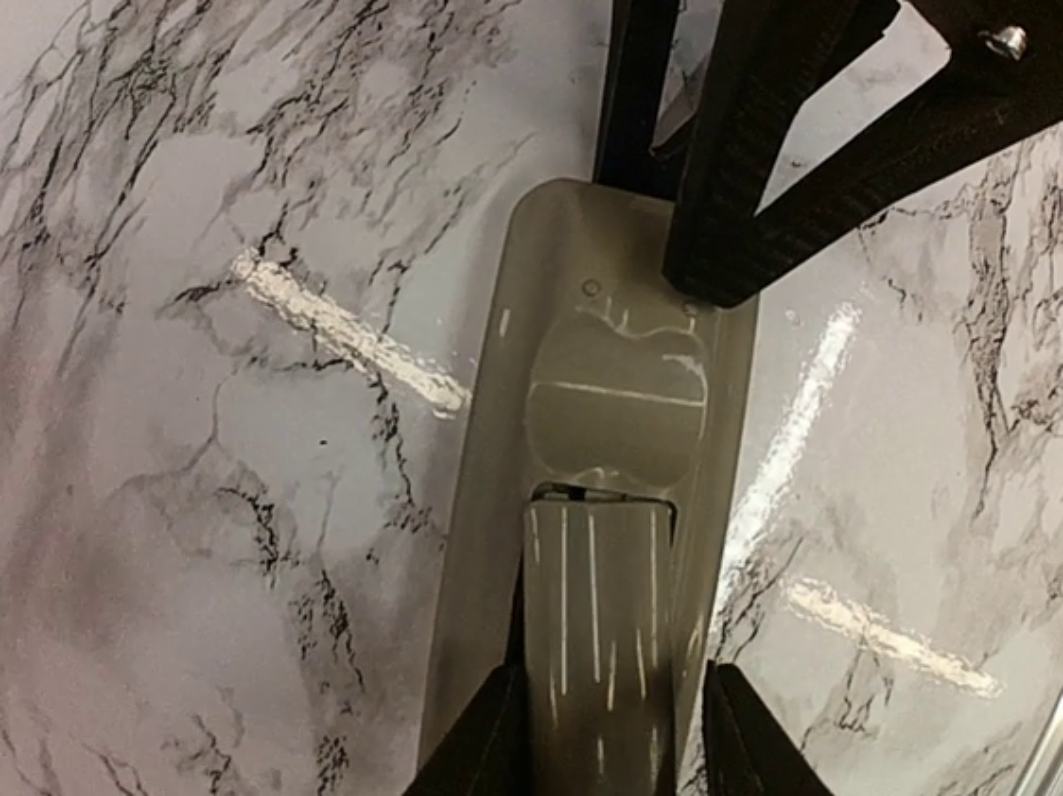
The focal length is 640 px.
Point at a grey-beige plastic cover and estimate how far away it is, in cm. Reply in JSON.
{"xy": [611, 382], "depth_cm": 10.2}
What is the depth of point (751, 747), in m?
0.066
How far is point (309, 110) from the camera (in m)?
0.122
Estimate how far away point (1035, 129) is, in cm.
8.1
